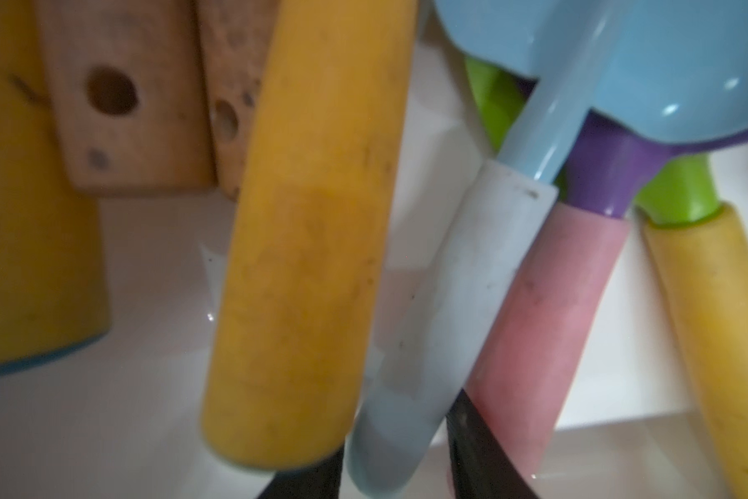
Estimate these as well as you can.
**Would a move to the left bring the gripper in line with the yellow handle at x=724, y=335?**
No

